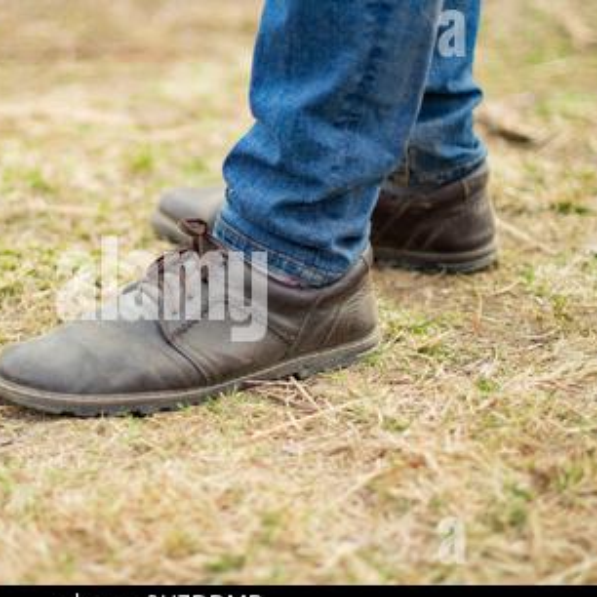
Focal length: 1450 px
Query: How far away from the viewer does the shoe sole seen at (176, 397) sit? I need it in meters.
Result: 1.050 meters
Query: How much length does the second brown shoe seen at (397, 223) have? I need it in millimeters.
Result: 296 millimeters
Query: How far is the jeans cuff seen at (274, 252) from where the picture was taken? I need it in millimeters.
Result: 1044 millimeters
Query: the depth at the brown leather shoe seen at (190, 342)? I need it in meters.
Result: 1.052 meters
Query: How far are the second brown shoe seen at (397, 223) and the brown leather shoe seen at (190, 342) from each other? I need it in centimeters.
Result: 31.2 centimeters
